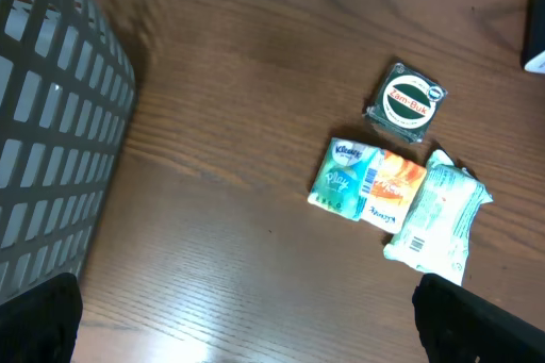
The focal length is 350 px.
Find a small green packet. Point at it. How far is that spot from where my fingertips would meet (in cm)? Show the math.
Where the fingertips would meet: pixel (240, 294), depth: about 9.5 cm
Small green packet: pixel (410, 96), depth: about 35.8 cm
Ahead = object depth - fingertip depth = 35.8 - 9.5 = 26.3 cm
Right of the fingertips: about 17.4 cm
Down from the fingertips: about -11.2 cm
Total distance = sqrt(ahead^2 + right^2 + down^2) = sqrt(26.3^2 + 17.4^2 + (-11.2)^2) = 33.5 cm
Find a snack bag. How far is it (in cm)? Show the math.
Pixel: (401, 175)
Edge pixels: (377, 224), (406, 159)
Size in pixels = sqrt((406 - 377)^2 + (224 - 159)^2) = 71 px
True size: about 7.3 cm
Distance = focal length * true size / size in pixels = 350 * 7.3 / 71 = 36.0 cm
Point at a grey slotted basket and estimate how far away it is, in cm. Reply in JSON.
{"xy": [1, 208], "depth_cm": 18.8}
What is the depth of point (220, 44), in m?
0.389
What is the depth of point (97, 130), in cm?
29.6
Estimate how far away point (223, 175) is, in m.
0.383
